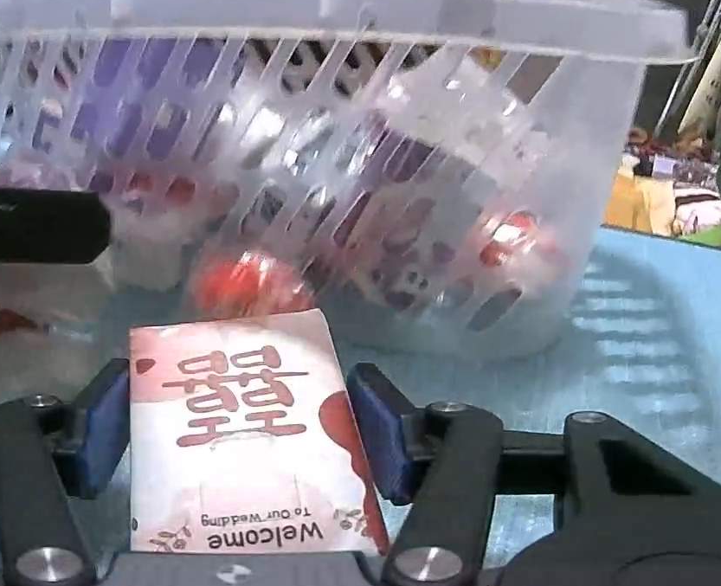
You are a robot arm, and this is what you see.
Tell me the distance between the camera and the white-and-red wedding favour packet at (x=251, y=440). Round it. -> 11cm.
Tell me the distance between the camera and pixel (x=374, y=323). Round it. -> 24cm.
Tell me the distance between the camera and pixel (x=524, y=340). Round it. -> 24cm.
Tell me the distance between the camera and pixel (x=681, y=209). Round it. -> 90cm.
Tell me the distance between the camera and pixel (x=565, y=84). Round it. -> 17cm.
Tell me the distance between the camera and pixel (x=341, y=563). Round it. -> 6cm.
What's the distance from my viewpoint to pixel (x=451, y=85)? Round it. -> 18cm.
